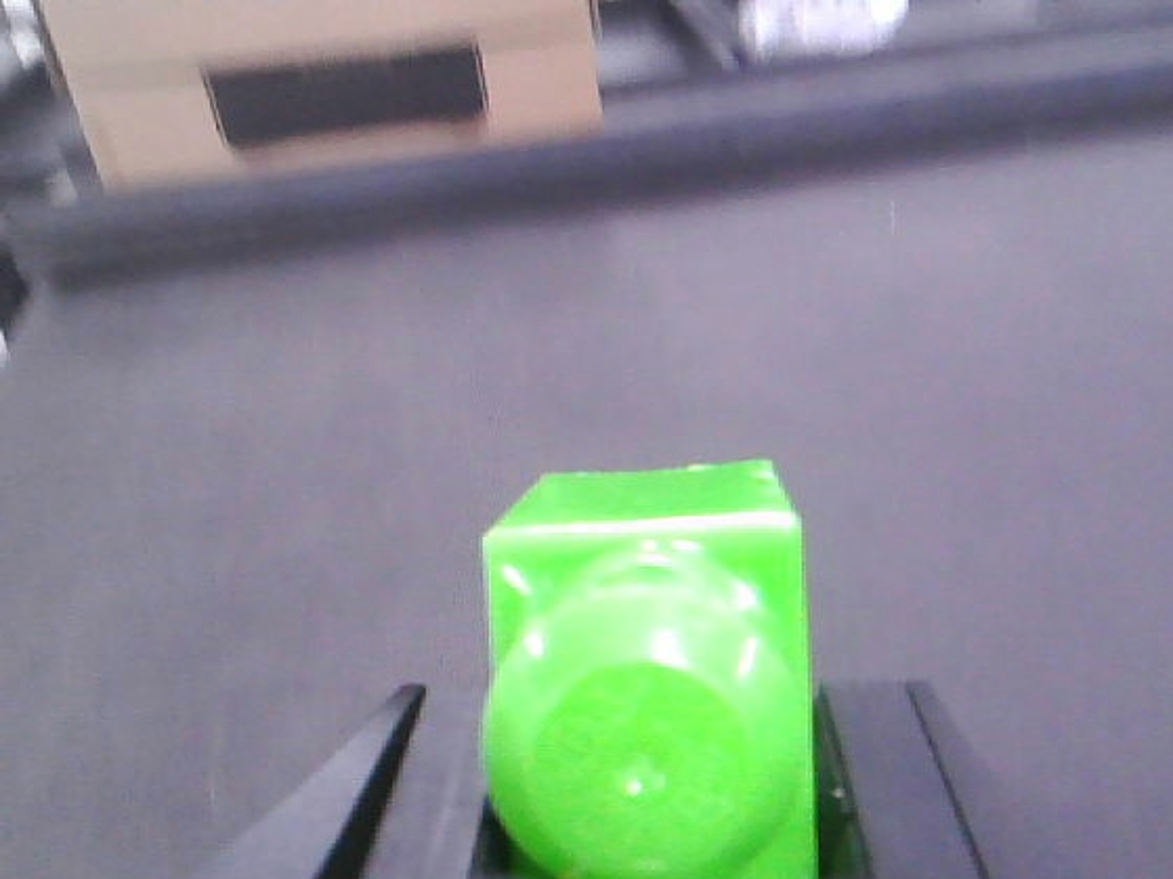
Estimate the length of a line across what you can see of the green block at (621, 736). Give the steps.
Physical size ~ 3.1 cm
Edge pixels: (483, 741), (810, 731)
Size in pixels = sqrt((810 - 483)**2 + (741 - 731)**2) = 327 px
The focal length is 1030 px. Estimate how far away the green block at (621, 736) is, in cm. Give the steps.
Depth = focal length * physical size / size in pixels = 1030 * 3.1 / 327 = 9.8 cm
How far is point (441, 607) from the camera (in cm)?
58.8
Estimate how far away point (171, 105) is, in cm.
93.6
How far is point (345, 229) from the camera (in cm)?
100.2
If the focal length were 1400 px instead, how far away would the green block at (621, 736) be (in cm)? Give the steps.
Depth = focal length * physical size / size in pixels = 1400 * 3.1 / 327 = 13.3 cm
